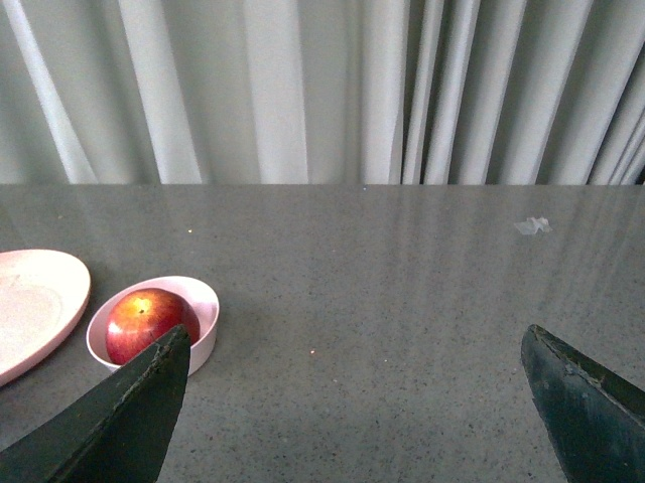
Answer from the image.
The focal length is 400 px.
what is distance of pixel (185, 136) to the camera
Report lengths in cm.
69.1 centimetres

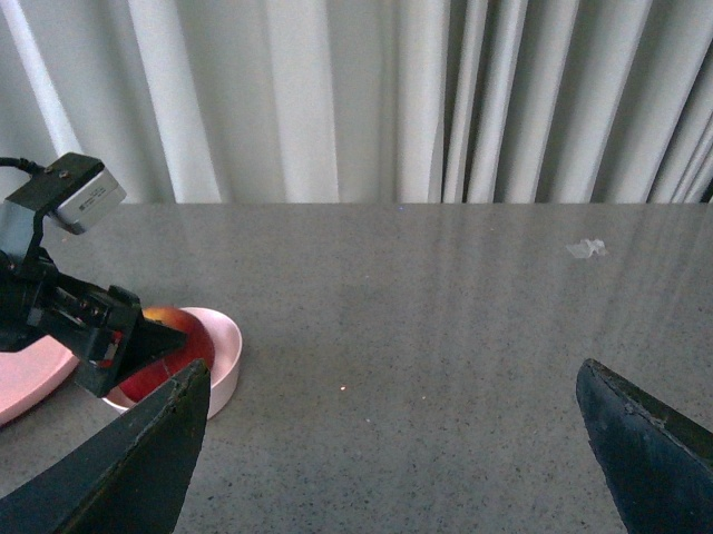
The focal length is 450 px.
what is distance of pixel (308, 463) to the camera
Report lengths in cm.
33.4 centimetres

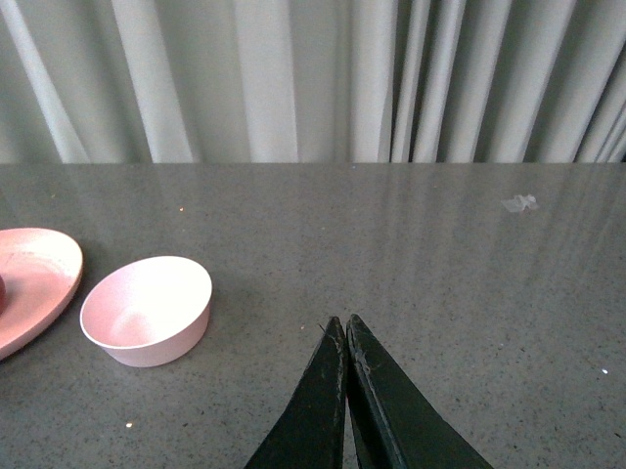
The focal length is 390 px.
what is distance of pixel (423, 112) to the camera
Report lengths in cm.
65.0 centimetres

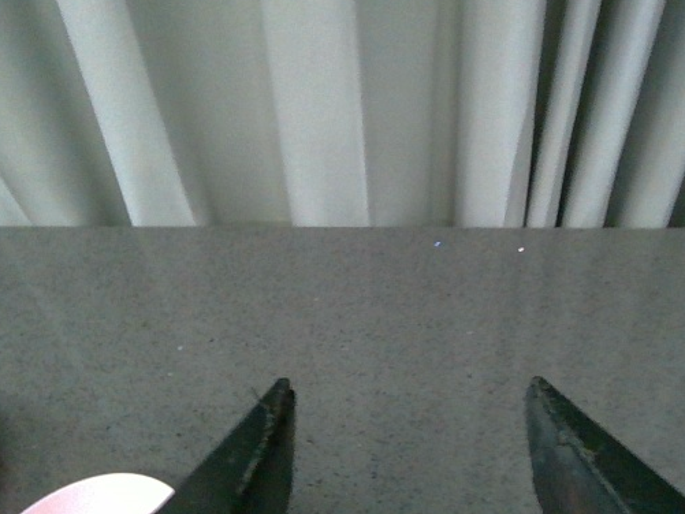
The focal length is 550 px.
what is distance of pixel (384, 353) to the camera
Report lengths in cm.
44.0 centimetres

